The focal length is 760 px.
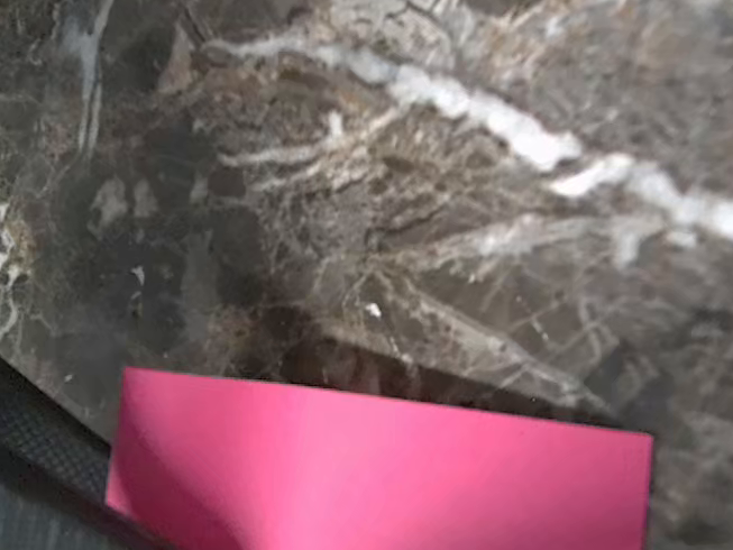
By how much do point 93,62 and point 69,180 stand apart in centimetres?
2.9

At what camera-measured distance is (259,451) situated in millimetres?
132

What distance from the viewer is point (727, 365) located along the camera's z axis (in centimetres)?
9.2

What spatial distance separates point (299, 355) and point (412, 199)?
3.5 cm

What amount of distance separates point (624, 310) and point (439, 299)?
3.1 centimetres

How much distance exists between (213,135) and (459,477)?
9.2 cm

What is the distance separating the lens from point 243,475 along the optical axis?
0.433 feet

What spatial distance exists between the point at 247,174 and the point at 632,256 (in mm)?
84

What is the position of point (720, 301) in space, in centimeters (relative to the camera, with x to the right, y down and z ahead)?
(4.5, 0.3, 9.5)

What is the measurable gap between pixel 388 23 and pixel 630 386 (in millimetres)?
74

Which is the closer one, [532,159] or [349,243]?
[532,159]

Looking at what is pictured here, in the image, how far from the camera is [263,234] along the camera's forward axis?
15.2 cm

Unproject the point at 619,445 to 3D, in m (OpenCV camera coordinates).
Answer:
(0.034, 0.022, 0.099)

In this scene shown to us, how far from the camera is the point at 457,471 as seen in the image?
11.1cm

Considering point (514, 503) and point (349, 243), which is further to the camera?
point (349, 243)

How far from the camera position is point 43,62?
0.223 metres

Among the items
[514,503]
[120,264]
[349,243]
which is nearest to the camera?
[514,503]

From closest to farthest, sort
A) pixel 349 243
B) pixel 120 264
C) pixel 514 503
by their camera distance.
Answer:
pixel 514 503, pixel 349 243, pixel 120 264

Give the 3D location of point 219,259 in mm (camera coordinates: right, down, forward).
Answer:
(-30, -2, 160)

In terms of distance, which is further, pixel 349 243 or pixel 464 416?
pixel 349 243

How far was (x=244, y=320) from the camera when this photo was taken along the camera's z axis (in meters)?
0.153

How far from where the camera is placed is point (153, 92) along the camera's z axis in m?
0.184

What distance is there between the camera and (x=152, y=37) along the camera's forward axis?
0.188m
